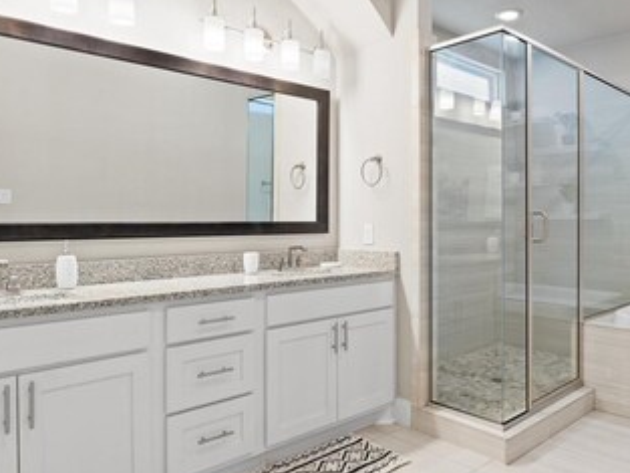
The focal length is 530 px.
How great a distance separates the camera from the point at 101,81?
102 inches

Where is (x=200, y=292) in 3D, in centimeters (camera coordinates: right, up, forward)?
(-44, -22, 227)

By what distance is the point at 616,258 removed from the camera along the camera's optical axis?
3.41m

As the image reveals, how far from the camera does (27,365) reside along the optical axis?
1.91 meters

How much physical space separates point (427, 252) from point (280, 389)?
41.1 inches

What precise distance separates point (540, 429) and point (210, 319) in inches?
66.8

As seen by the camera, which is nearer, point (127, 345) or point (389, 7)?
point (127, 345)

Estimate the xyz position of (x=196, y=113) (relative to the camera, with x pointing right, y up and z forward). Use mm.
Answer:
(-578, 639, 2856)

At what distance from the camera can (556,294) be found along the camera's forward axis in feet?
9.42

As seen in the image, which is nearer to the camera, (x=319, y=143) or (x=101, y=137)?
(x=101, y=137)

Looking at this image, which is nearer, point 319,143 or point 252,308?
point 252,308

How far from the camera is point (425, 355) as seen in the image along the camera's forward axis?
288 centimetres

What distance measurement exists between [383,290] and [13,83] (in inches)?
75.5

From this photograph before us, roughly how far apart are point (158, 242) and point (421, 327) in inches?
55.7

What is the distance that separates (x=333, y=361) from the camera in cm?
271

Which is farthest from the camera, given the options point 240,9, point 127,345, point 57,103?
point 240,9

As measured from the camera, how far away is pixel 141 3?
2.68 metres

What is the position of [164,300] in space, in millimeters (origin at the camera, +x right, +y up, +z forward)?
(-553, -243, 2192)

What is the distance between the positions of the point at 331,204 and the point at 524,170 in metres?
1.22

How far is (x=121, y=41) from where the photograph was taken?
2.63 metres

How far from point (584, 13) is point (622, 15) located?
0.29 metres

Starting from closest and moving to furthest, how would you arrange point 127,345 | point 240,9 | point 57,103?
point 127,345 → point 57,103 → point 240,9

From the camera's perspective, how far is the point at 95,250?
8.46ft
